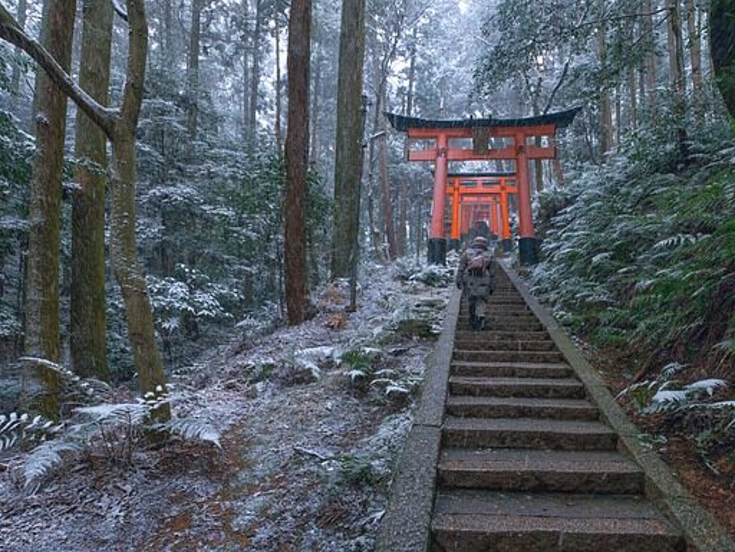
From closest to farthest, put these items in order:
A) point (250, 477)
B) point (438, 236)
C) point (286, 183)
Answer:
1. point (250, 477)
2. point (286, 183)
3. point (438, 236)

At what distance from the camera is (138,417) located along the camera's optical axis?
12.7ft

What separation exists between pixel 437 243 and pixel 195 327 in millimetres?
7679

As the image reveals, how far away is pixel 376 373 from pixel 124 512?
3035mm

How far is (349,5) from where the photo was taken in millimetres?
11679

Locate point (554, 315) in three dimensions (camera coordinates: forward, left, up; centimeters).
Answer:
(831, -306, -65)

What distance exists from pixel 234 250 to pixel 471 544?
11.3 metres

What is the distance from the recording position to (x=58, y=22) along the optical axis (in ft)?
17.8

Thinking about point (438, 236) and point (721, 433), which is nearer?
point (721, 433)

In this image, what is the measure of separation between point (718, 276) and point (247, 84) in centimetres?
2274

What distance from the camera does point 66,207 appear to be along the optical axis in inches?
404

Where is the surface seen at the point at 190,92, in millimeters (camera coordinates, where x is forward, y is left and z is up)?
(13404, 4574, 4731)

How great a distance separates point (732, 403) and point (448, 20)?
1407 inches

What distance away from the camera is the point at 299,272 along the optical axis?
30.6ft

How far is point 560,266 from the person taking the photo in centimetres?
994

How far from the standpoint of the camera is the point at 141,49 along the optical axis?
13.6 ft

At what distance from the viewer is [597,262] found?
7733 millimetres

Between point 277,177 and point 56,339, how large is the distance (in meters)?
6.22

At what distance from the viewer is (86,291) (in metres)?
7.48

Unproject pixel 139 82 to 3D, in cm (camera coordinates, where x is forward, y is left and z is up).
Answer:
(413, 180, 153)

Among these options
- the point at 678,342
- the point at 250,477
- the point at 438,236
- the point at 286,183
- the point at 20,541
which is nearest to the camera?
the point at 20,541

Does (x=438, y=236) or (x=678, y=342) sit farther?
(x=438, y=236)

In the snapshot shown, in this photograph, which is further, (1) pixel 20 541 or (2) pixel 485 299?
(2) pixel 485 299
